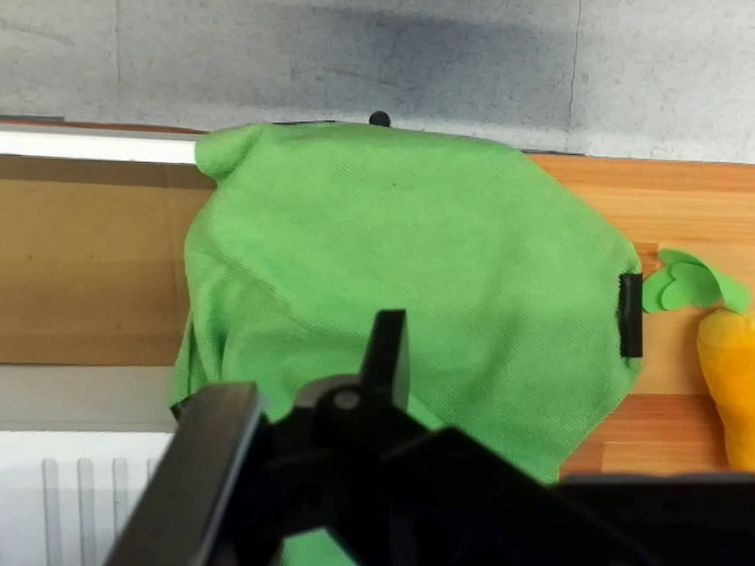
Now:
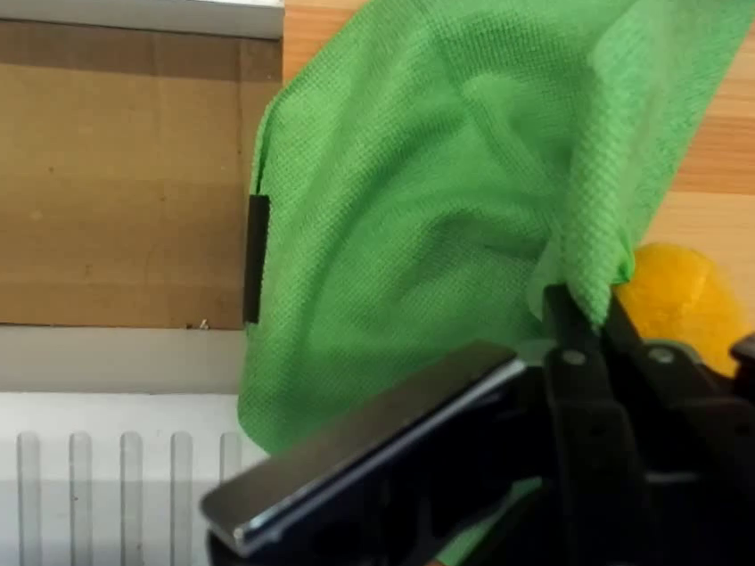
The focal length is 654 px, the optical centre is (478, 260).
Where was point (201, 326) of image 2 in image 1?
hidden
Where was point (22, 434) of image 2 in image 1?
[81, 459]
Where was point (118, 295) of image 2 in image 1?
[141, 345]
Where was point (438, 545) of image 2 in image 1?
on the gripper
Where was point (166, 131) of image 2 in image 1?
[175, 225]
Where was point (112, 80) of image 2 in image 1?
[135, 190]
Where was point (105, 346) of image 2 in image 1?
[134, 387]
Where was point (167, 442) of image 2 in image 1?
hidden
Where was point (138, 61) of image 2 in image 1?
[153, 176]
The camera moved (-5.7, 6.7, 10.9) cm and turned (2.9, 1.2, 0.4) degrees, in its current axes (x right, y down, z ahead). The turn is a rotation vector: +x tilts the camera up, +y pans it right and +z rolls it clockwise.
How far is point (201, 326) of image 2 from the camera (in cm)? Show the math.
Match in image 1: hidden, so can't triangulate
Depth by eye ≈ 35.7 cm
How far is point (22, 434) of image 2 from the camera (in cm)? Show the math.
Match in image 1: (81, 459)
Lens distortion: small
With the camera's turn undone = (81, 459) rotated by (-2.9, -1.2, -0.4) degrees = (57, 502)
Shift in y = 502 − 434 = 68 px
Pixels from centre = 502 − 260 = 242 px
Depth = (focal length × move down − pixels from centre × move ahead) / shift = (654 × 6.7 − 242 × 10.9) / 68 = (4381.8 − 2637.8) / 68 = 1744 / 68 = 25.6 cm
